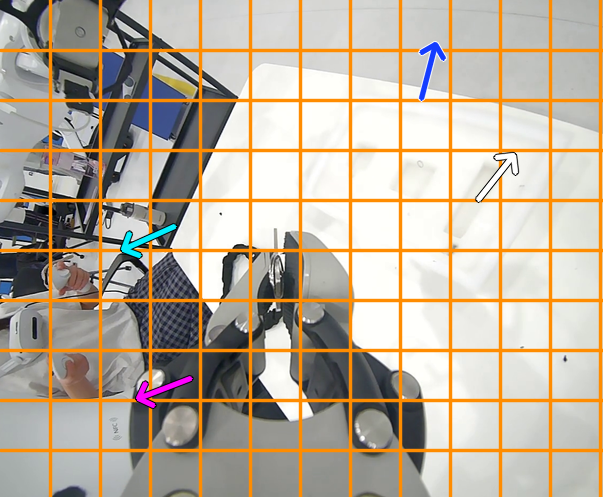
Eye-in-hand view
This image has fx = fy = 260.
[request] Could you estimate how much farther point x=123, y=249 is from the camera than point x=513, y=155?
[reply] Roughly 1.976 m.
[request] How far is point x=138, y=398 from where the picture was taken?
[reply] 0.065 m from the camera.
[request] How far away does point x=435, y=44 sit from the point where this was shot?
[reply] It's roughly 0.954 m from the lens.
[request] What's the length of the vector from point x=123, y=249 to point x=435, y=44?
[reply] I'd say 2.685 m.
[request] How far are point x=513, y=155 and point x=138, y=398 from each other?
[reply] approx 0.417 m
